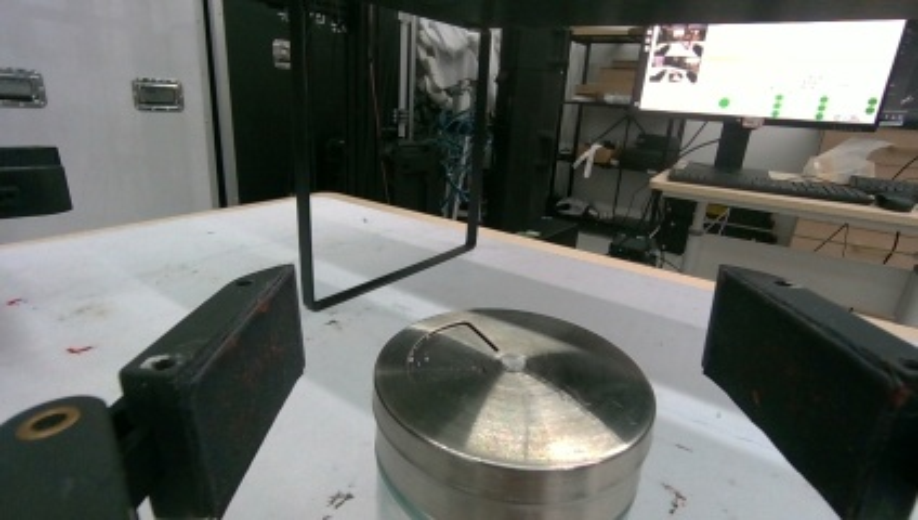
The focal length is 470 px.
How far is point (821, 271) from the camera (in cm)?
135.8
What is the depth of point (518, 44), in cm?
230.7
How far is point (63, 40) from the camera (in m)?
1.411
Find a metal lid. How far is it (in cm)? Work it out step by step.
Location: (512, 395)
Endpoints: (375, 381), (651, 427)
Apparent span = sqrt((651 - 375)^2 + (427 - 381)^2) = 280 px
Real span: about 4.4 cm
Depth = focal length * real span / apparent span = 470 * 4.4 / 280 = 7.4 cm
